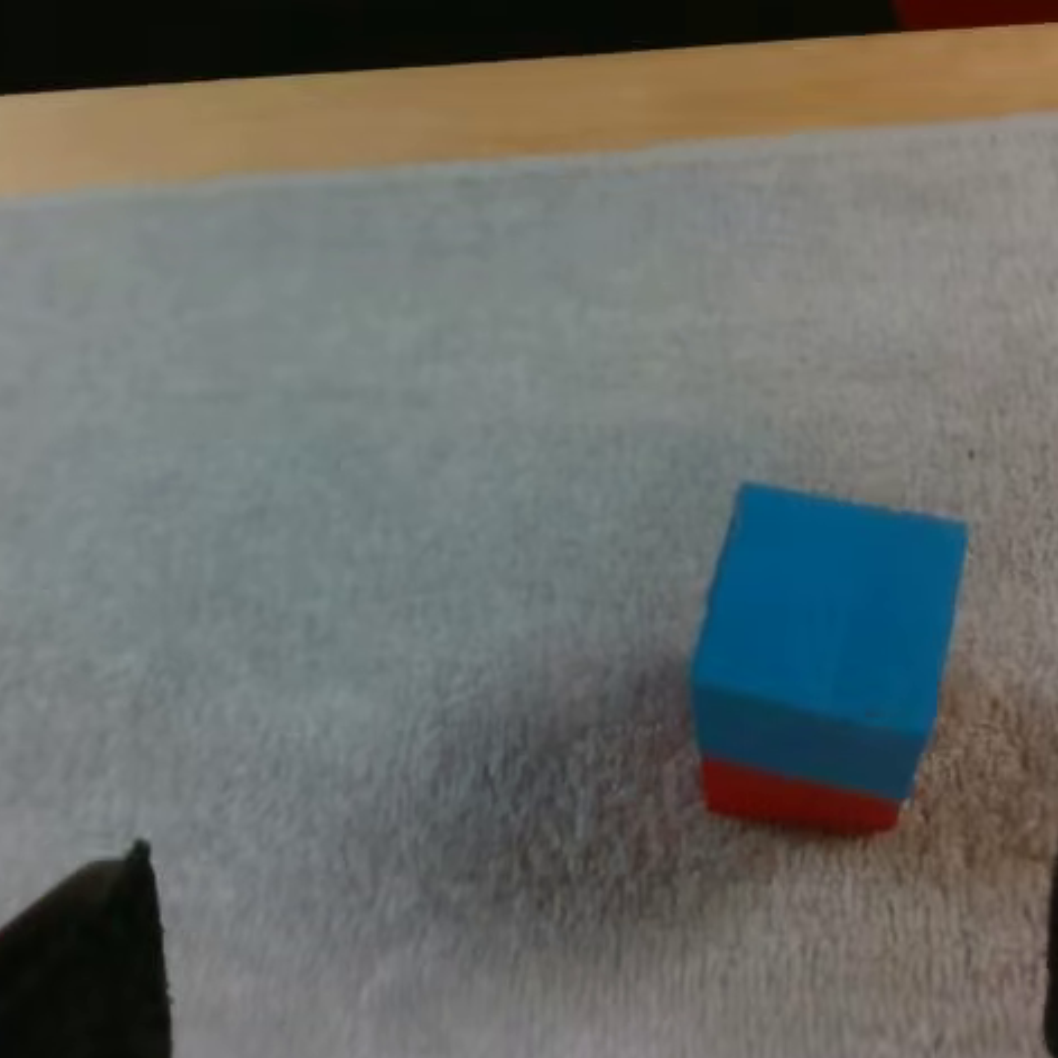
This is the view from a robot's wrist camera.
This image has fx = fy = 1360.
Is the red cube @ 799,796 nearer the camera than the blue cube @ 830,617, or is it the reverse?
=> The blue cube.
I'd like to know the distance between the red cube @ 799,796 and the blue cube @ 830,617. Report lengths in inches. Round it.
=> Approximately 2 inches.
I'm wondering whether the blue cube @ 830,617 is less wide than 3.3 inches. (Y/N)
=> Y.
